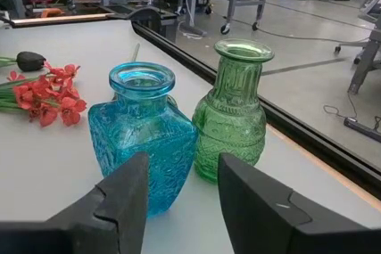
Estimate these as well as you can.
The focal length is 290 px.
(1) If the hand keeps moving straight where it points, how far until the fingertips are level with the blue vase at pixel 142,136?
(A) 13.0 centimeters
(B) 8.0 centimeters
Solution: (B)
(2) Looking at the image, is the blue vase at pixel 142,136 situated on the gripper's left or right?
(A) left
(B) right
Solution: (A)
